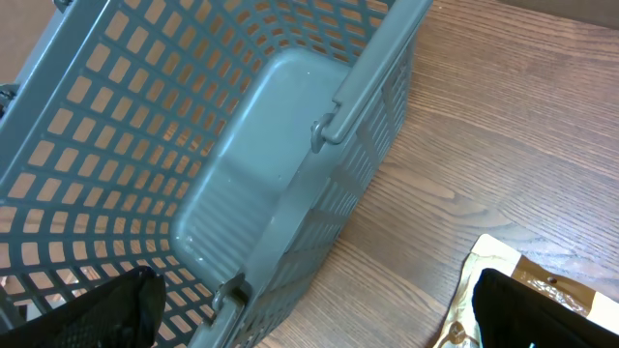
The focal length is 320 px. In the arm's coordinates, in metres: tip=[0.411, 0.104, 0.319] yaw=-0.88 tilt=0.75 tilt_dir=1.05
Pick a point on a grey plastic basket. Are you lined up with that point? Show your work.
Grey plastic basket: at (203, 120)
Spot straight below the gripper: (391, 260)
Offset right in the picture ≈ -0.239 m
Offset up in the picture ≈ 0.188 m
Picture right, in the arm's axes = (cos(yaw), sin(yaw)) = (cos(-0.88), sin(-0.88)) = (0.637, -0.771)
Picture up, in the arm's axes = (-sin(yaw), cos(yaw)) = (0.771, 0.637)
Move = offset right * picture right + offset up * picture up = -0.239 * (0.637, -0.771) + 0.188 * (0.771, 0.637) = (-0.007, 0.304) m
Goal = tip + move = (0.411, 0.104) + (-0.007, 0.304) = (0.404, 0.408) m
Length of the move = sqrt((-0.007)^2 + 0.304^2) = 0.304 m
Lined up (within 0.02 m)? 0.304 >= 0.02, so no
